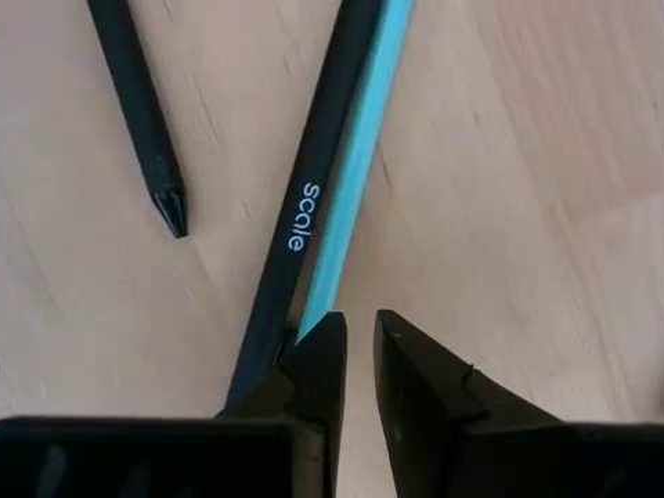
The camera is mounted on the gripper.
- The light blue stick seen at x=361, y=165 from the spot at x=67, y=42, distance? Answer in cm.
= 9.2
- Can you tell how far the spot at x=226, y=157 is from the camera? Answer in cm.
= 12.7
- The light blue stick seen at x=361, y=165 — depth? Answer in cm.
= 12.3
- Depth estimate for the spot at x=435, y=24, please. Answer in cm.
= 12.3
